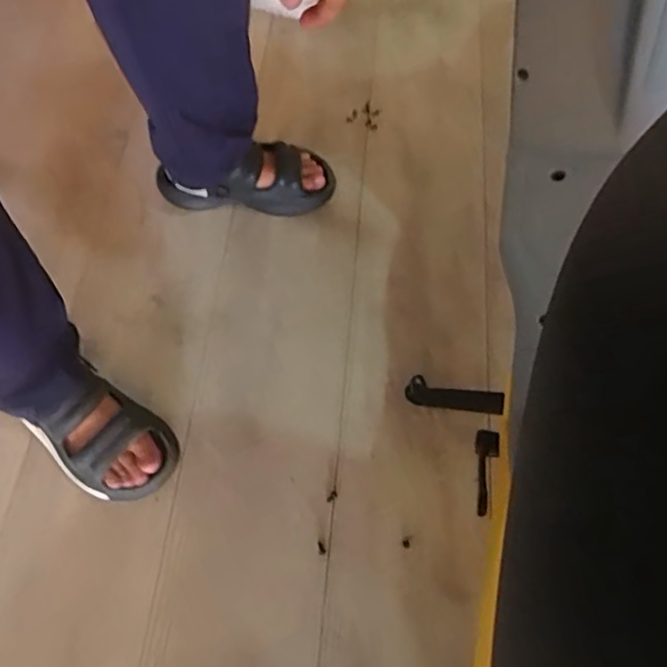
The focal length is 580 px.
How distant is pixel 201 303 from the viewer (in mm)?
847

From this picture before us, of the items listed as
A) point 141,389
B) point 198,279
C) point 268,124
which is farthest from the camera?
point 268,124

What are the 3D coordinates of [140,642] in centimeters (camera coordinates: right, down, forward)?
(-22.1, 35.3, 66.2)

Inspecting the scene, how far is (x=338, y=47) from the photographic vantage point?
1082mm

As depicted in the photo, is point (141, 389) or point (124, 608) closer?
point (124, 608)

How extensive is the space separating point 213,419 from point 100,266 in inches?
11.82

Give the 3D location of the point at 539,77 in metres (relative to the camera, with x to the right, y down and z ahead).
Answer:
(0.222, -0.275, 0.622)

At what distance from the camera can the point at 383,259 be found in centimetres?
88.8

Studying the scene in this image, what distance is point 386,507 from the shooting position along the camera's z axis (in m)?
0.721

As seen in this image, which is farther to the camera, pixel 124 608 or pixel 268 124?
pixel 268 124

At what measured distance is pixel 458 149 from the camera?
974 millimetres

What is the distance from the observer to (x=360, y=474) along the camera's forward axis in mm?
741

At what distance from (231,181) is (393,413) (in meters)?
0.416

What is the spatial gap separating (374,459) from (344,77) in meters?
0.698

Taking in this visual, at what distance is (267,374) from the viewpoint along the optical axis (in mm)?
798

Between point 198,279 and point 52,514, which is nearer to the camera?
point 52,514

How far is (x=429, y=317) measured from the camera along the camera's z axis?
854 millimetres

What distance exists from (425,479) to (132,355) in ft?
1.401

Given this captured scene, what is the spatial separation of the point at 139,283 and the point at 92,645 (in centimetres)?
47.4

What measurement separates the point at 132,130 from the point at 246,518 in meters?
0.666

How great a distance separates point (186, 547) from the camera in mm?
708

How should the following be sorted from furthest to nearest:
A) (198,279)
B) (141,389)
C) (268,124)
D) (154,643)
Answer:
(268,124) → (198,279) → (141,389) → (154,643)

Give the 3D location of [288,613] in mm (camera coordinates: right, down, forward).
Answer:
(-53, 329, 679)
